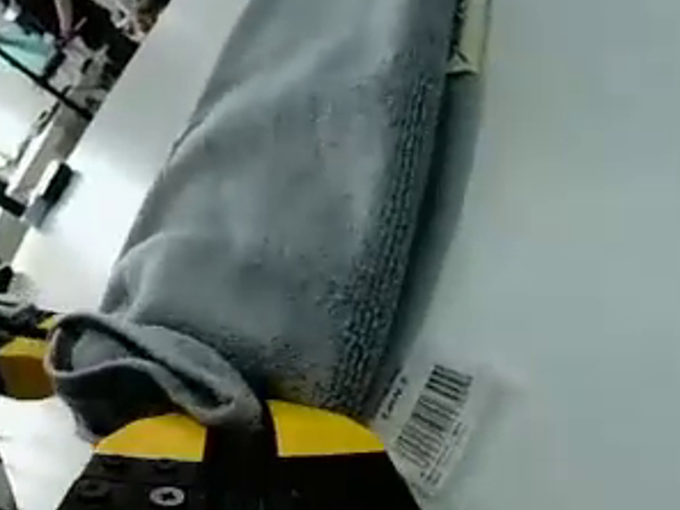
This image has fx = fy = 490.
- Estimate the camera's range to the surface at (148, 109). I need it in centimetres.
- around 45.8 cm
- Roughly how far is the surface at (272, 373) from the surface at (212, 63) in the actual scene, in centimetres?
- around 32.5 cm
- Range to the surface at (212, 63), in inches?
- around 14.7 in
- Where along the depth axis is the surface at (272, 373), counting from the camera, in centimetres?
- around 12.6 cm
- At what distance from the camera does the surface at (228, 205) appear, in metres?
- around 0.163 m
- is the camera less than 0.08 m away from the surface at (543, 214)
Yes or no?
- no
